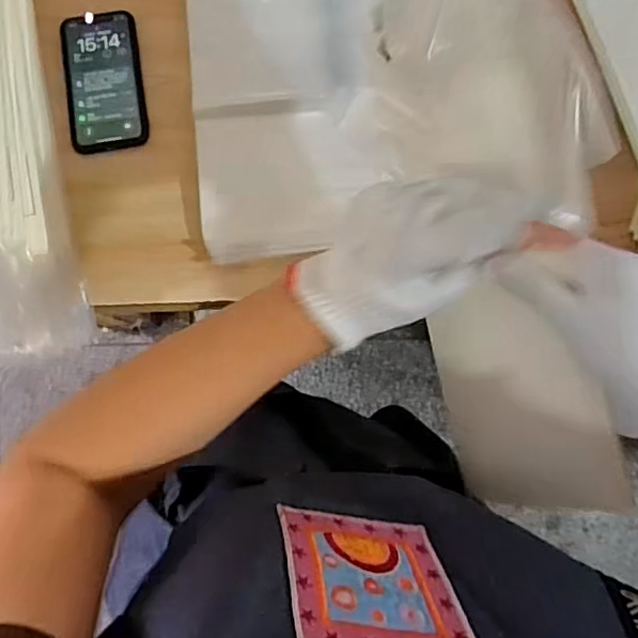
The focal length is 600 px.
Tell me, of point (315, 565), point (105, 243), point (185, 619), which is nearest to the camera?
point (185, 619)

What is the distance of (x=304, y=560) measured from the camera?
0.939 ft

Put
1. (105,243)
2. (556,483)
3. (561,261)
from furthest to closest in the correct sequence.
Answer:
(105,243) → (556,483) → (561,261)

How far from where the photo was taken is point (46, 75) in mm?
571

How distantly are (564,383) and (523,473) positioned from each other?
0.084m

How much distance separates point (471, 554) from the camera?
326mm

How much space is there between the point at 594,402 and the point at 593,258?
0.096m

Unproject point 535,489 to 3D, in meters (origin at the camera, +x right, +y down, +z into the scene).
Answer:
(0.151, 0.118, 0.455)

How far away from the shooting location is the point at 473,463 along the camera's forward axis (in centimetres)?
48.4

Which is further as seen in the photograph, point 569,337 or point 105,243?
point 105,243

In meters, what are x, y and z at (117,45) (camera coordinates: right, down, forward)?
(-0.205, -0.279, 0.568)

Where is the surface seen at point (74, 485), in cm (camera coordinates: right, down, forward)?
(-12.9, 8.7, 31.2)

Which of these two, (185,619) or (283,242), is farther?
(283,242)

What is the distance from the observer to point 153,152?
57.4 cm

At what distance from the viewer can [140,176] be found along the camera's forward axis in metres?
0.567

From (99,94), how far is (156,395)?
1.165 ft

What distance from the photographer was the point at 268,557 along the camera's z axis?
0.282 m

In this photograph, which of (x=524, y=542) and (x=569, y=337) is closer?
(x=524, y=542)

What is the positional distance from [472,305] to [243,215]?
230mm

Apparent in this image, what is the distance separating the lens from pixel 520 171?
1.408ft

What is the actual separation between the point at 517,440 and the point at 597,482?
5.3 cm

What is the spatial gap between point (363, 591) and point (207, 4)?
0.547 m

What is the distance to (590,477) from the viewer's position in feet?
1.423
